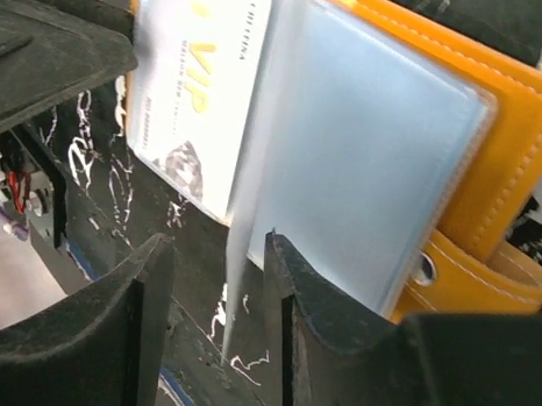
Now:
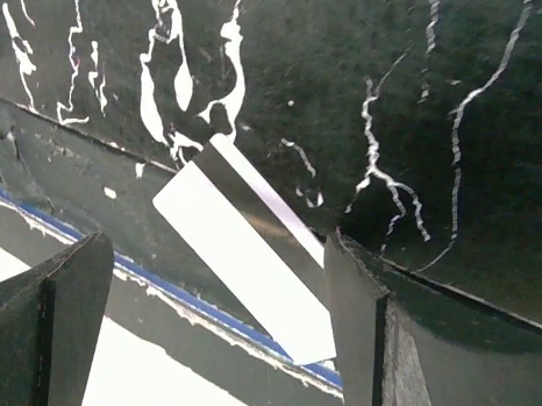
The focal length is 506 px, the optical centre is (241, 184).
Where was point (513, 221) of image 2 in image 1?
out of view
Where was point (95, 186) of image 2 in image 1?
out of view
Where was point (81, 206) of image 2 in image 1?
[212, 404]
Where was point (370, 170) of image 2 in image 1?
out of view
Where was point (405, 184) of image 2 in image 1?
out of view
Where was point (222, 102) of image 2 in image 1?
out of view
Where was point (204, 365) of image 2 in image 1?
out of view
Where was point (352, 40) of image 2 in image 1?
out of view
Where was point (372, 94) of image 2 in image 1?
out of view
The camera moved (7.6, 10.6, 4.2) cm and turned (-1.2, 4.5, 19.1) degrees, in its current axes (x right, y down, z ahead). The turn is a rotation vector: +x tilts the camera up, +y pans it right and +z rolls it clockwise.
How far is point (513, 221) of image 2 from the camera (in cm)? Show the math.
Same point in image 1: out of view, so can't triangulate
Depth ≈ 11.6 cm
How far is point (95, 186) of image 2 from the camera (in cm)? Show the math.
Same point in image 1: out of view, so can't triangulate
Depth ≈ 21.7 cm
